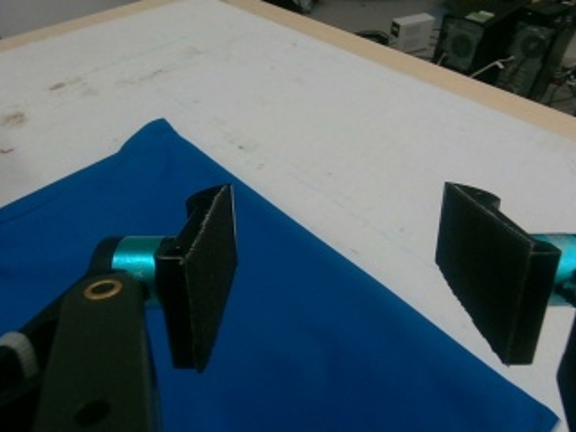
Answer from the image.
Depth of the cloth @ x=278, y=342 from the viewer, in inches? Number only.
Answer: 8.3
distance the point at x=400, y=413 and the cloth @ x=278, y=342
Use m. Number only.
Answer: 0.069
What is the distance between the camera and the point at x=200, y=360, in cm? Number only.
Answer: 8.0
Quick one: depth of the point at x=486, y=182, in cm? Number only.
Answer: 29.9
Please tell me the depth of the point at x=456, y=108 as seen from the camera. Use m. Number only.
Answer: 0.374
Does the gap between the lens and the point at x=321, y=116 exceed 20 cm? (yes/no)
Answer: Yes.
